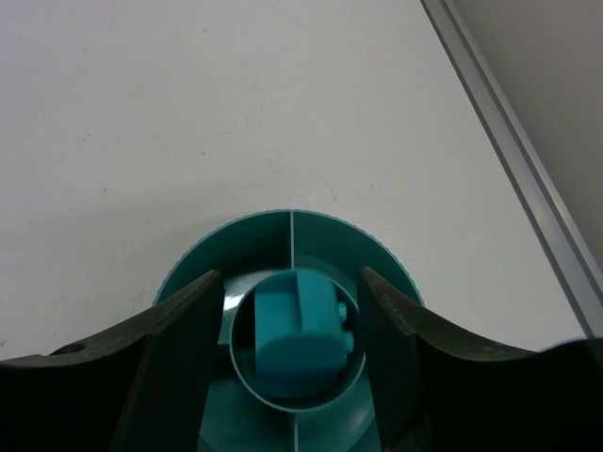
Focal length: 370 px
the spot at pixel (223, 221) camera range	31 cm.
straight-line distance the spot at pixel (223, 221) to the spot at pixel (431, 418)	26 cm.
distance between the spot at pixel (290, 19) and the spot at pixel (145, 111)	20 cm.
